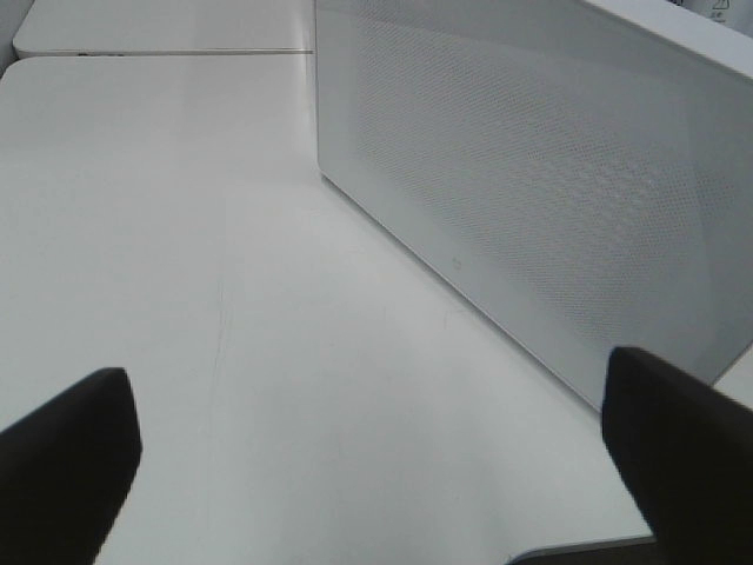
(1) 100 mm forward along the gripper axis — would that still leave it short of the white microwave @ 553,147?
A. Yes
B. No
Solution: A
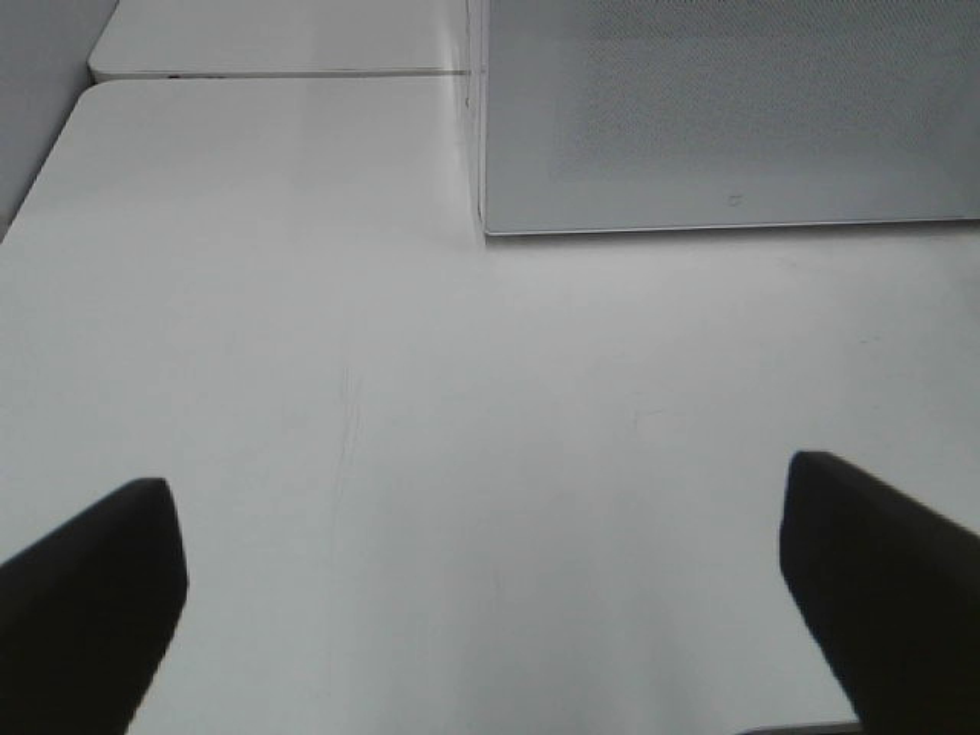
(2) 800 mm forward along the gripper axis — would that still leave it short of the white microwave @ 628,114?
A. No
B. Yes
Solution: A
